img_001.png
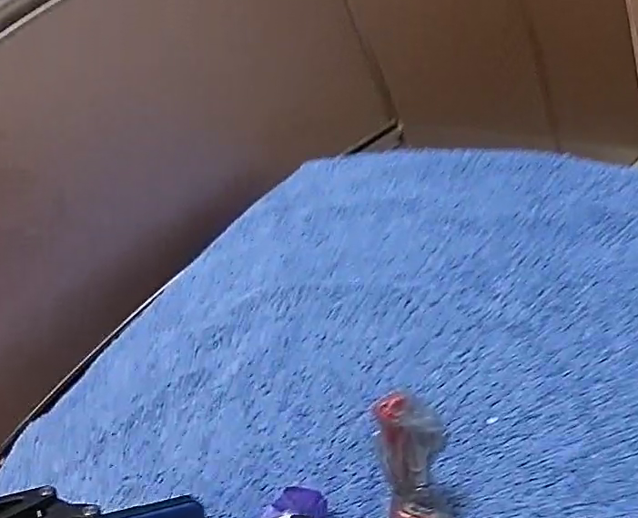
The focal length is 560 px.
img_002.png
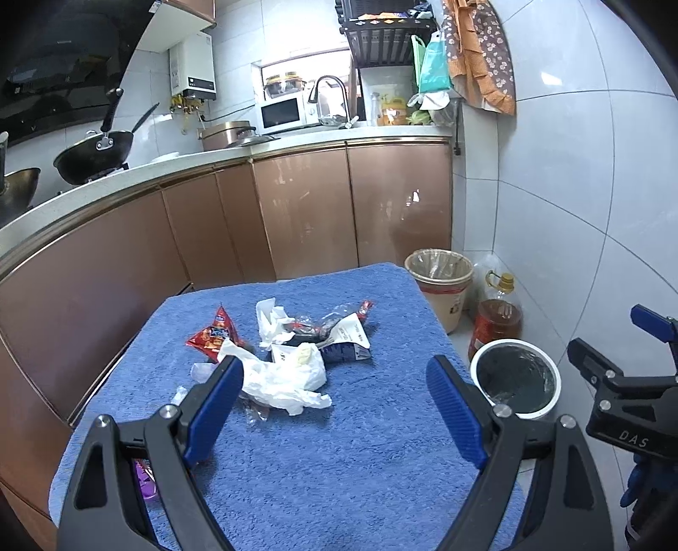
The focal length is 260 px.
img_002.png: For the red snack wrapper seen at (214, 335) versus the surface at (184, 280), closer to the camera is the red snack wrapper seen at (214, 335).
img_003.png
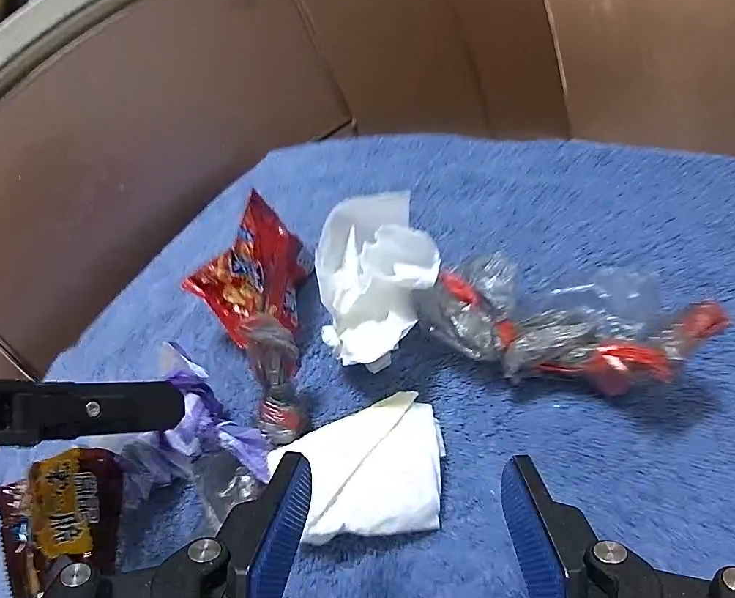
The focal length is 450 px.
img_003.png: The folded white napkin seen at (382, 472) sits 0.16 m from the camera.
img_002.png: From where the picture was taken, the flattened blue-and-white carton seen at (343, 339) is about 0.32 m away.
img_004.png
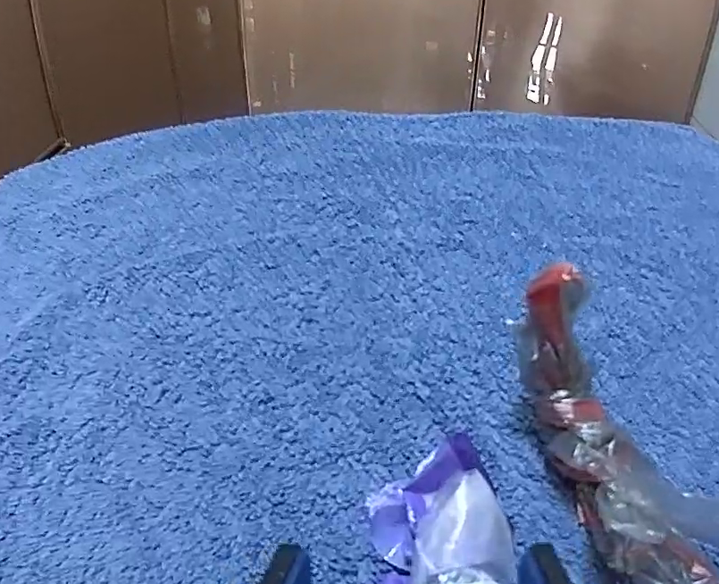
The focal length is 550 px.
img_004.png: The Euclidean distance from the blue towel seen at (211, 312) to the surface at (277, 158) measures 0.13 m.
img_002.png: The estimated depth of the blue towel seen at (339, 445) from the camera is 0.23 m.
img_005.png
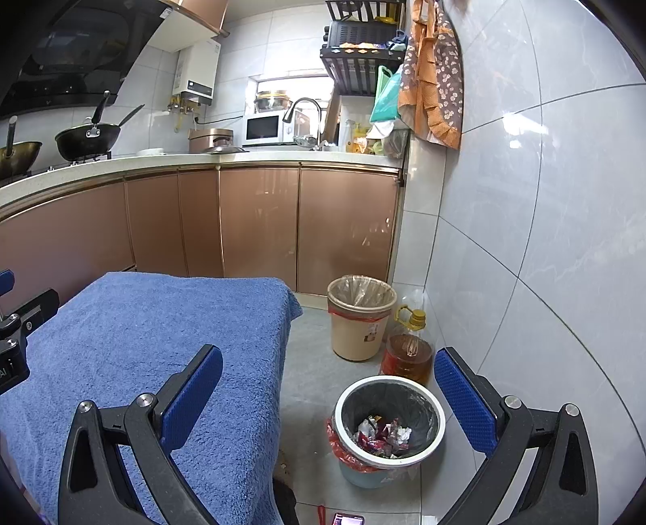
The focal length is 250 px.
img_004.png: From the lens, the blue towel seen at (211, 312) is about 0.22 m away.
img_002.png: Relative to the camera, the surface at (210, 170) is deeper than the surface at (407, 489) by 0.62 m.
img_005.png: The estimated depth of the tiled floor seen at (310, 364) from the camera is 0.96 m.
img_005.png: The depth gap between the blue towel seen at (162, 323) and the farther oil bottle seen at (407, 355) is 0.33 m.
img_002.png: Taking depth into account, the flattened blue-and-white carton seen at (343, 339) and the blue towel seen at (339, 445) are 0.13 m apart.
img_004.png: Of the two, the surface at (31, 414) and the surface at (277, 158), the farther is the surface at (277, 158).
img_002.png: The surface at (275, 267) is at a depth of 1.36 m.
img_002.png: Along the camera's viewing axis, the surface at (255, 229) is 1.16 m out.
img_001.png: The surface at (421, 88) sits 0.67 m from the camera.
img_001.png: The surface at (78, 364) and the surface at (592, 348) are 0.46 m apart.
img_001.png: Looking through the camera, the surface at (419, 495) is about 0.18 m away.
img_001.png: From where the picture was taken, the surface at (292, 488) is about 0.23 m away.
